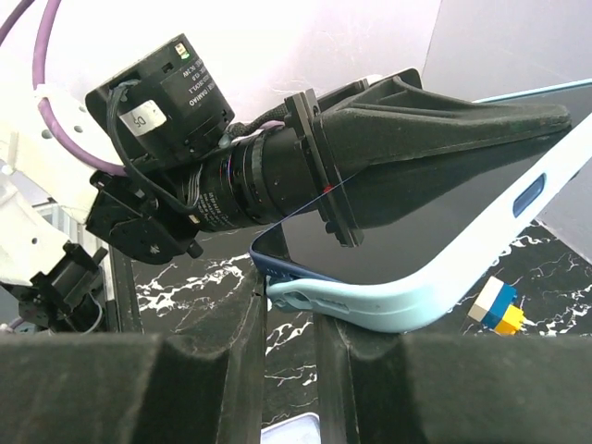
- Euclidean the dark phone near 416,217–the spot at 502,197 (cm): 2.1
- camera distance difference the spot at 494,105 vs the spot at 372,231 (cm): 3.5
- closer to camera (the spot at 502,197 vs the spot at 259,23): spot at 502,197
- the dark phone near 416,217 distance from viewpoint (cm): 9.7
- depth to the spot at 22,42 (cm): 51.4
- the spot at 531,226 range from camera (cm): 66.5
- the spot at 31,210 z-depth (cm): 37.5
